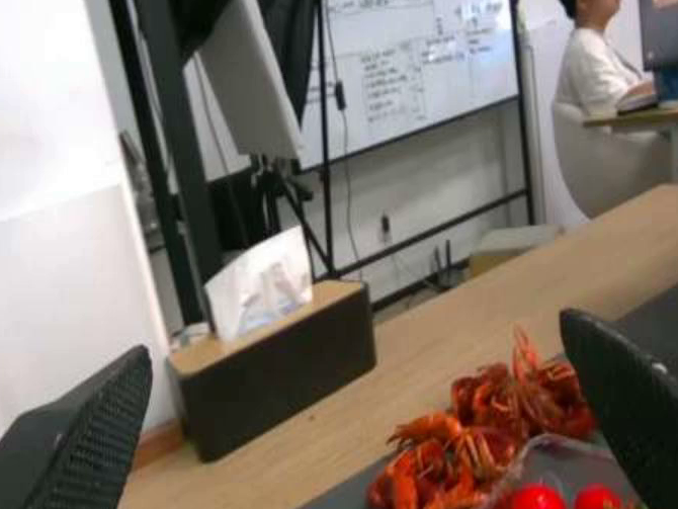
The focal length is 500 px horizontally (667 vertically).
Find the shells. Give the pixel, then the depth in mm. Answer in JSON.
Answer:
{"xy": [474, 439], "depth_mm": 370}

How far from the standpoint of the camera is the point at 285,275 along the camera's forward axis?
576mm

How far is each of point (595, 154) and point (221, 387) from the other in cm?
204.5

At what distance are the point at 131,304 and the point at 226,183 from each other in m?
2.15

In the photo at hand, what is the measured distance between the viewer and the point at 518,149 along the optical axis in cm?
336.1

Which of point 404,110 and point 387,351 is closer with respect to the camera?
point 387,351

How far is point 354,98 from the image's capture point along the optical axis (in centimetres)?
260.2

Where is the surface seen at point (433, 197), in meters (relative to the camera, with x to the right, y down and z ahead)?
(0.590, -0.262, 3.159)

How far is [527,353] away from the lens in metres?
0.47

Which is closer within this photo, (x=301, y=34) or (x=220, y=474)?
(x=220, y=474)

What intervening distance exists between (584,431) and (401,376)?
0.21 metres

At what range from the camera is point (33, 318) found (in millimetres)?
474

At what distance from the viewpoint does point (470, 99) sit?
2.94m

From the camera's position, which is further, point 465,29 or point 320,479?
point 465,29

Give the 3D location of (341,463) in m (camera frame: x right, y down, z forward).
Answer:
(0.002, 0.145, 0.444)

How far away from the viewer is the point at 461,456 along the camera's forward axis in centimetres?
36.9

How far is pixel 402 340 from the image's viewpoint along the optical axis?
63.6cm

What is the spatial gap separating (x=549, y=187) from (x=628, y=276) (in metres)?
2.70
